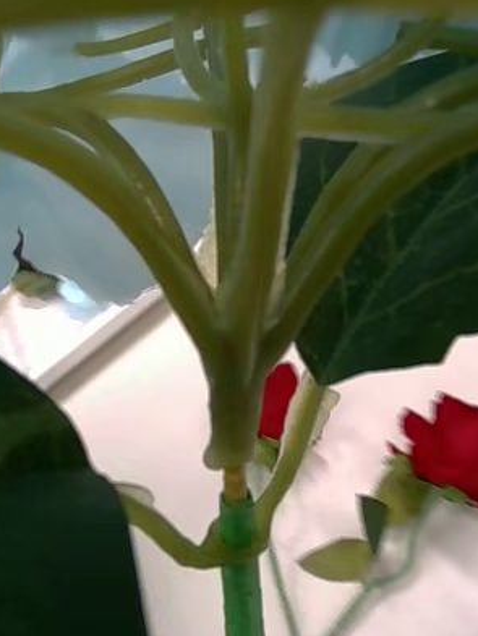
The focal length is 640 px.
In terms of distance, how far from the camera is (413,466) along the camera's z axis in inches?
16.58

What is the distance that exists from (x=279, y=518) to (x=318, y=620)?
9.0cm

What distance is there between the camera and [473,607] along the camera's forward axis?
392 millimetres

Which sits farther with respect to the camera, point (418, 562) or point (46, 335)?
point (46, 335)

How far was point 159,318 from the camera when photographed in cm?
75.2

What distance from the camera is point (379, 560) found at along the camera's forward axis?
0.440 m

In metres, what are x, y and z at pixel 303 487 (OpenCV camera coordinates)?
(0.053, 0.140, 0.511)

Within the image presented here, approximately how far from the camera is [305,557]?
1.535ft

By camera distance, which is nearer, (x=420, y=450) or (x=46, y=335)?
(x=420, y=450)

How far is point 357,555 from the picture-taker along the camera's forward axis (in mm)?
449

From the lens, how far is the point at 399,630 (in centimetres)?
40.4

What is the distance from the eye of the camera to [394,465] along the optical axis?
1.586 ft

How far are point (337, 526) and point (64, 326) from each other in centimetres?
48.0

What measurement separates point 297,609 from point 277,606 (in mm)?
16

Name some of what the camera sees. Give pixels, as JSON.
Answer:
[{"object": "blue flower", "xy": [253, 348]}]

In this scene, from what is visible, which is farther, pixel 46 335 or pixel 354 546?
pixel 46 335

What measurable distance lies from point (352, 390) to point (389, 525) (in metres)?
0.132

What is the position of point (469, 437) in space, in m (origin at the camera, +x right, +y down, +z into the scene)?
(0.147, 0.077, 0.399)
